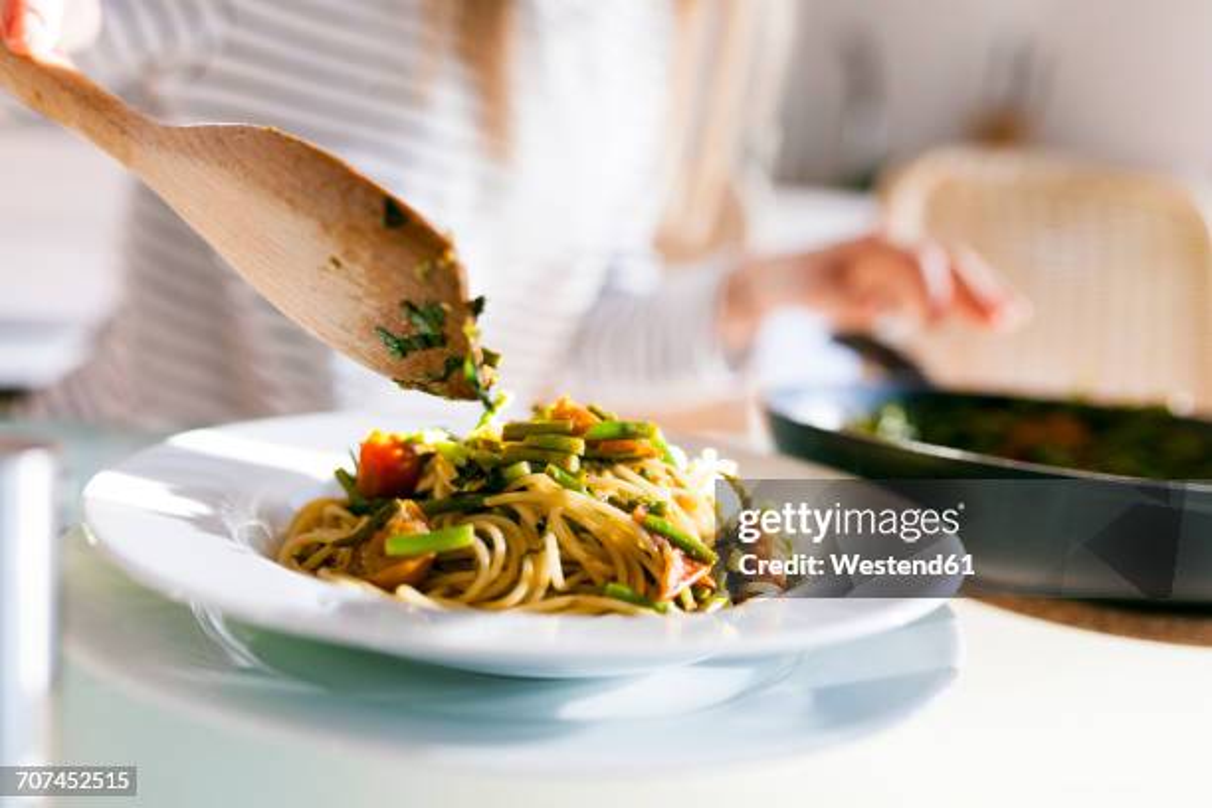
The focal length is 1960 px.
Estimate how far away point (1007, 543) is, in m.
0.712
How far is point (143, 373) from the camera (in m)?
1.298
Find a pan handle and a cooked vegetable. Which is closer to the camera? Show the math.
Pan handle: pixel (886, 359), depth ≈ 99.8 cm
Cooked vegetable: pixel (430, 541), depth ≈ 61.6 cm
Comparison: 61.6 < 99.8
Closer to the camera: cooked vegetable
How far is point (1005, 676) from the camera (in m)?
0.658
